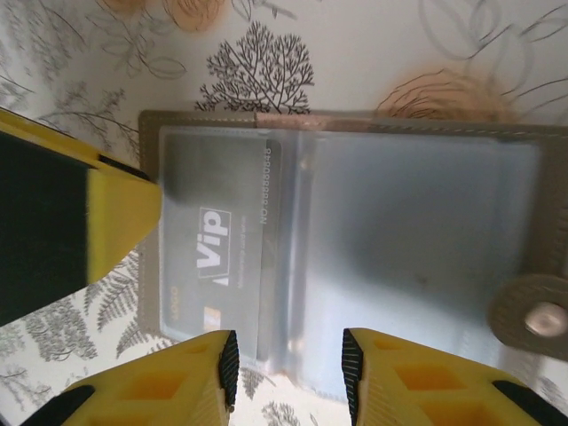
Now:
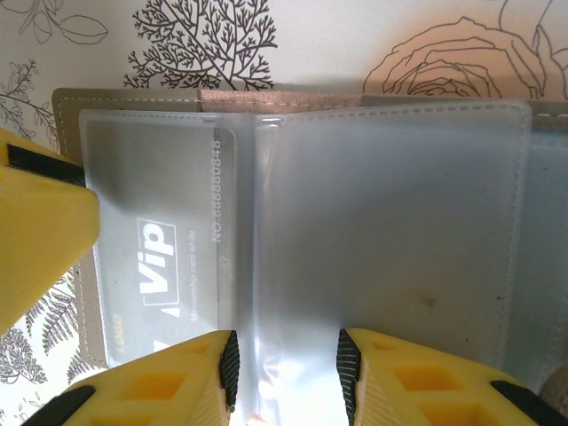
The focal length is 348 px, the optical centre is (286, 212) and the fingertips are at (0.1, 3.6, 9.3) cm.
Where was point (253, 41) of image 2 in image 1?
[296, 80]
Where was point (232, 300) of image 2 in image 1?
[273, 269]
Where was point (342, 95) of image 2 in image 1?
[359, 118]
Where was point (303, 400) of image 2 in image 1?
[323, 355]
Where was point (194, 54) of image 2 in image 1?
[252, 88]
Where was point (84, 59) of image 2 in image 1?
[165, 89]
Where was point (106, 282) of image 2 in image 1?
[167, 260]
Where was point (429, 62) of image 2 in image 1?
[420, 98]
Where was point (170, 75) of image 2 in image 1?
[232, 103]
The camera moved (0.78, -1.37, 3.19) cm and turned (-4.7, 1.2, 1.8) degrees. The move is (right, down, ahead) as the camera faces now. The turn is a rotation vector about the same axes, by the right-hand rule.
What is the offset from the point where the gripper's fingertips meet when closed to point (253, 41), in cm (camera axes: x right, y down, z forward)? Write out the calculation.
Match in image 1: (296, 80)
Lens distortion: small
Corrected for the turn = (296, 80) rotated by (4.7, -1.2, -1.8) degrees = (284, 46)
Disparity in x = 284 - 253 = 31 px
Pixels from centre = 284 - 286 = -2 px
Depth = (focal length * move right - pixels from centre * move ahead) / disparity = (348 * 0.78 - (-2) * 3.19) / 31 = (271.44 - (-6.38)) / 31 = 277.82 / 31 = 9.0 cm
Right of the camera = (x - centre x) * depth / focal length = (253 - 286) * 9.0 / 348 = -0.9 cm
Down from the camera = (y - centre y) * depth / focal length = (41 - 212) * 9.0 / 348 = -4.4 cm
From the fingertips = (right, down, depth) - fingertips = (-0.9, -4.4, 9.0) - (0.1, 3.6, 9.3) = (-1.0, -8.0, -0.3) cm
Is that point where the fingertips would close? no
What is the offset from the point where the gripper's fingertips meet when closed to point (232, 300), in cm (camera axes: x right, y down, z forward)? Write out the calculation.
Match in image 1: (273, 269)
Lens distortion: small
Corrected for the turn = (273, 269) rotated by (4.7, -1.2, -1.8) degrees = (267, 241)
Disparity in y = 241 - 300 = -59 px
Pixels from centre = 241 - 212 = 29 px
Depth = (focal length * move down - pixels from centre * move ahead) / disparity = (348 * (-1.37) - 29 * 3.19) / (-59) = (-476.76 - 92.51) / (-59) = -569.27 / (-59) = 9.6 cm
Right of the camera = (x - centre x) * depth / focal length = (232 - 286) * 9.6 / 348 = -1.5 cm
Down from the camera = (y - centre y) * depth / focal length = (300 - 212) * 9.6 / 348 = 2.4 cm
From the fingertips = (right, down, depth) - fingertips = (-1.5, 2.4, 9.6) - (0.1, 3.6, 9.3) = (-1.6, -1.2, 0.3) cm
Is that point where the fingertips would close? maybe
